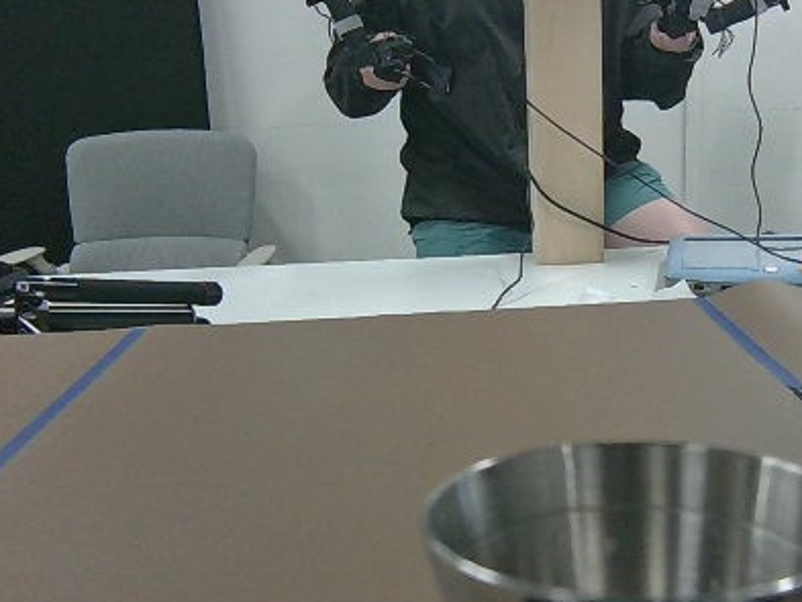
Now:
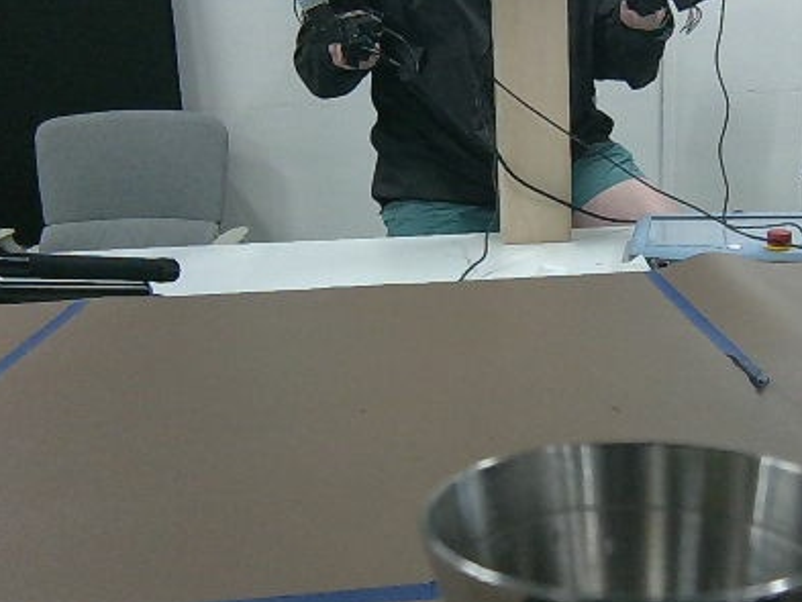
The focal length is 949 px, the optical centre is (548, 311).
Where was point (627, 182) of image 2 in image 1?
[657, 202]
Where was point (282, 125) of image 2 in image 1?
[309, 144]
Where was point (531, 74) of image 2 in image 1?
[564, 96]
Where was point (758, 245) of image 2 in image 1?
[794, 268]
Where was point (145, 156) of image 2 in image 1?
[175, 175]
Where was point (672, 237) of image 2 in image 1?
[706, 259]
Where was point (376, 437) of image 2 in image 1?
[448, 471]
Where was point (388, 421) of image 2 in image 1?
[458, 454]
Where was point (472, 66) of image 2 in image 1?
[502, 87]
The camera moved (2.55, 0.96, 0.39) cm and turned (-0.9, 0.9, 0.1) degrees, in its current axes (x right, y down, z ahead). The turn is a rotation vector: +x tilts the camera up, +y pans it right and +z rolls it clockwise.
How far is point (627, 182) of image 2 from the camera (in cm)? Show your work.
Same point in image 1: (657, 202)
Lens distortion: small
Corrected for the turn = (657, 202) rotated by (0.9, -0.9, -0.1) degrees = (642, 187)
Shift in x = 642 - 627 = 15 px
Pixels from centre = 642 - 548 = 94 px
Depth = (focal length * move right - pixels from centre * move ahead) / shift = (949 * 2.55 - 94 * 0.39) / 15 = (2419.95 - 36.66) / 15 = 2383.29 / 15 = 158.9 cm
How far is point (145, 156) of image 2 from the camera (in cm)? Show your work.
Same point in image 1: (175, 175)
Lens distortion: small
Corrected for the turn = (175, 175) rotated by (0.9, -0.9, -0.1) degrees = (157, 160)
Shift in x = 157 - 145 = 12 px
Pixels from centre = 157 - 548 = -391 px
Depth = (focal length * move right - pixels from centre * move ahead) / shift = (949 * 2.55 - (-391) * 0.39) / 12 = (2419.95 - (-152.49)) / 12 = 2572.44 / 12 = 214.4 cm
